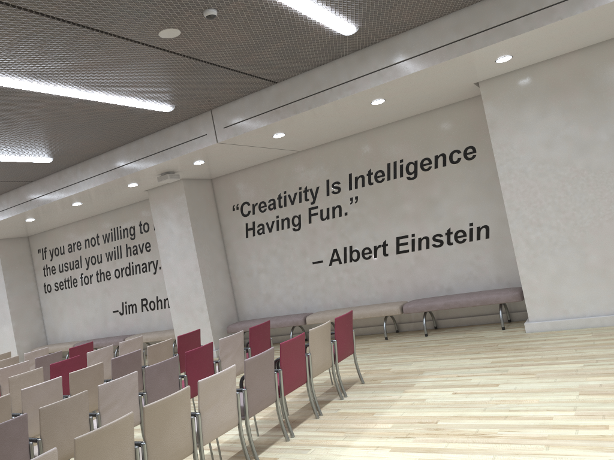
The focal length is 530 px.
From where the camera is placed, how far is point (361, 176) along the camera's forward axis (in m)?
9.31

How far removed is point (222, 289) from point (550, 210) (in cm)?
632

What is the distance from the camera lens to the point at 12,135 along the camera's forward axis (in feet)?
23.6

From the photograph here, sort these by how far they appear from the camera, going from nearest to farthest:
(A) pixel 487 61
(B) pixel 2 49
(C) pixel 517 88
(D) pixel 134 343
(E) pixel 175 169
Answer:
(B) pixel 2 49
(A) pixel 487 61
(C) pixel 517 88
(D) pixel 134 343
(E) pixel 175 169

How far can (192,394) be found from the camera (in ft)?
18.8

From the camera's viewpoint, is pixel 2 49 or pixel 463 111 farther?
pixel 463 111

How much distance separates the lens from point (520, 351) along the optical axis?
21.0 ft

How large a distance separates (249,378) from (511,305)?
5127 mm

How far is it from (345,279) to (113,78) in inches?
210

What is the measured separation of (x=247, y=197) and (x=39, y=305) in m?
7.67

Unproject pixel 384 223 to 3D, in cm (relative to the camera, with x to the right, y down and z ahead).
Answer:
(134, -13, 915)

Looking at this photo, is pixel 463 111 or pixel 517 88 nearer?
pixel 517 88

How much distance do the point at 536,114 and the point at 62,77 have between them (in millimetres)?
5798

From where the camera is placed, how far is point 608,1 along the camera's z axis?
522cm

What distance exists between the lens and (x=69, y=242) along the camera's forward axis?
13.6 meters

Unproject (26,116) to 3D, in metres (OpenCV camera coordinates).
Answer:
(-3.48, -1.41, 6.59)

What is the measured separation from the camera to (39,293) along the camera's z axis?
14.4 meters

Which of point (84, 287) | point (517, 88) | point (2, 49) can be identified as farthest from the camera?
point (84, 287)

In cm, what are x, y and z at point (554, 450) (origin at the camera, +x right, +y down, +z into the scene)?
(173, 154, 372)

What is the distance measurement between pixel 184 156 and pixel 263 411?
13.7 ft

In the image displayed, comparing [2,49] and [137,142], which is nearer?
[2,49]

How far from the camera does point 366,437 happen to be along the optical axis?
15.2 ft

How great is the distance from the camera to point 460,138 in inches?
330
